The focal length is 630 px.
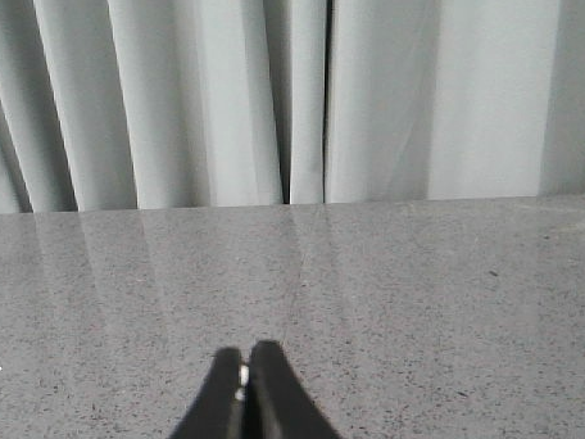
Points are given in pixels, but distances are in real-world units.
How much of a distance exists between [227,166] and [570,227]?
0.378 m

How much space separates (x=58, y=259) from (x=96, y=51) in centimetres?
26.9

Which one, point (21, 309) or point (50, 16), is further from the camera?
point (50, 16)

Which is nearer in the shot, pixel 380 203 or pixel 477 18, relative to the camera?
pixel 477 18

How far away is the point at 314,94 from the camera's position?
71.0 cm

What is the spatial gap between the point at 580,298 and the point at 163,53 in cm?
51.0

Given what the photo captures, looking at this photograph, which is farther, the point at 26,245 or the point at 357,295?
the point at 26,245

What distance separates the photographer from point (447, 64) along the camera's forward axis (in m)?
0.713

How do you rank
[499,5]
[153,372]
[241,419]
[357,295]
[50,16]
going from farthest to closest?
[50,16]
[499,5]
[357,295]
[153,372]
[241,419]

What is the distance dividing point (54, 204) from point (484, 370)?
1.995 ft

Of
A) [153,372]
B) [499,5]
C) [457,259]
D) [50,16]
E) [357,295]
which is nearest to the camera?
[153,372]

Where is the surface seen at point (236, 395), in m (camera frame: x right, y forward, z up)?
(-0.008, 0.092, -0.026)

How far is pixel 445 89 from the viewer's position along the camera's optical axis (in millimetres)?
724

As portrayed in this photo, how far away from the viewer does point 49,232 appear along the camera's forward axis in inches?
29.18

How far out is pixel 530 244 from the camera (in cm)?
61.4

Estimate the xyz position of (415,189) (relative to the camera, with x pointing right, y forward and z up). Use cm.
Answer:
(14.7, 77.7, 3.6)

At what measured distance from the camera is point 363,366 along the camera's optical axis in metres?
0.448

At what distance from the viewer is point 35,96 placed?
78.4 cm

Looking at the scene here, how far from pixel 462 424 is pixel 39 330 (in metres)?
0.348

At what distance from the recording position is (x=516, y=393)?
412mm

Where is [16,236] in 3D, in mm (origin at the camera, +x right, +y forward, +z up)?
(-330, 736, -21)

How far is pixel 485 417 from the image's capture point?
393 mm

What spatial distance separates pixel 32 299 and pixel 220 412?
0.548 metres
